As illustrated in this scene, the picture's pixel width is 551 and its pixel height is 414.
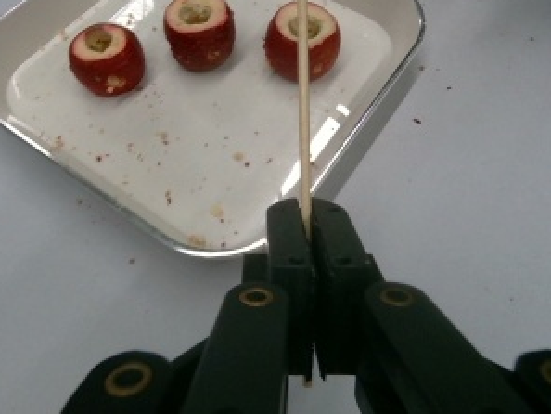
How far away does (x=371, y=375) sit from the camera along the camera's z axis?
6.9 centimetres

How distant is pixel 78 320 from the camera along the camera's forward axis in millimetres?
133

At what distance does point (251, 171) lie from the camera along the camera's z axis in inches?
6.11

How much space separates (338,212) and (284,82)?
9.9 centimetres

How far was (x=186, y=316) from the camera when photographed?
13.5cm

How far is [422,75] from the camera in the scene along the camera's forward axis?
181mm

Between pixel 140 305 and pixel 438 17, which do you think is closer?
pixel 140 305

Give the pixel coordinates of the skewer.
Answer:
(301, 99)

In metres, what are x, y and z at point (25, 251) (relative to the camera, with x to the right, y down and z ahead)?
(-0.091, 0.016, 0.142)

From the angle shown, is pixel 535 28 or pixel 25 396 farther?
pixel 535 28

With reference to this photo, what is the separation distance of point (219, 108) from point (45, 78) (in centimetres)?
7.8

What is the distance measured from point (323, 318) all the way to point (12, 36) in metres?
0.178

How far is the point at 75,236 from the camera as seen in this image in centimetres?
14.5

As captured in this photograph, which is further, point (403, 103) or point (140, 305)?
point (403, 103)

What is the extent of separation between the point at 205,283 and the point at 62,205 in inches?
2.51

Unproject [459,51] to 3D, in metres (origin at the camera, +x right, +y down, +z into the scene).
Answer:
(0.084, -0.072, 0.188)

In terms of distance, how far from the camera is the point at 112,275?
0.458 ft

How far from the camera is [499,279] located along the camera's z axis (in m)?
0.143
